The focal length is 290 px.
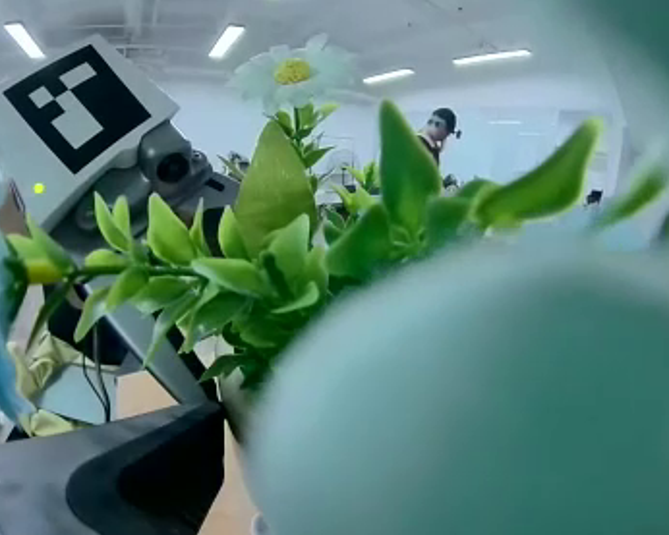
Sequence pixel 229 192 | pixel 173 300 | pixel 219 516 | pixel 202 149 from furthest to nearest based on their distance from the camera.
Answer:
pixel 202 149
pixel 219 516
pixel 229 192
pixel 173 300

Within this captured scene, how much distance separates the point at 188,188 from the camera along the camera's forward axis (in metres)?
0.16

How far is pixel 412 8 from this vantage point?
3448 mm

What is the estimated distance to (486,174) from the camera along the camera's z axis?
14.997ft

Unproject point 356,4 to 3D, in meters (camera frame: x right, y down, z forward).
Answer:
(0.292, -3.957, 3.507)

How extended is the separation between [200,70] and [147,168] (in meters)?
5.96

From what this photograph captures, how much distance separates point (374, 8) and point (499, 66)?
7.703 ft

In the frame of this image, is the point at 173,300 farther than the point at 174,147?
No

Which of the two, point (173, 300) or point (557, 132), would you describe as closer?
point (173, 300)

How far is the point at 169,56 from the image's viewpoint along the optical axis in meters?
3.98

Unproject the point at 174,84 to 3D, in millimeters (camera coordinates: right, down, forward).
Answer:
(-2839, -3209, 4326)

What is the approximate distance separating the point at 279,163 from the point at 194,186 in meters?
0.09

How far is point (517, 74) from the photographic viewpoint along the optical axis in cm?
384.0

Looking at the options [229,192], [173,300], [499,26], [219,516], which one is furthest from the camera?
[499,26]

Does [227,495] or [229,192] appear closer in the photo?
[229,192]

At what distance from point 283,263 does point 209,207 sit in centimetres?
11.2

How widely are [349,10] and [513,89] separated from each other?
299.4cm

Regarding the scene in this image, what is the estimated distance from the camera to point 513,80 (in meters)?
3.92

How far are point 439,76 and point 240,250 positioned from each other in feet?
20.71

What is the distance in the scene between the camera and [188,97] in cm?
453.5

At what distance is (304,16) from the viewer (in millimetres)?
3895

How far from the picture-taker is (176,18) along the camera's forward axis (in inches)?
133.82

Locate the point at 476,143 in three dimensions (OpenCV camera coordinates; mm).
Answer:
(2500, -2193, 4614)
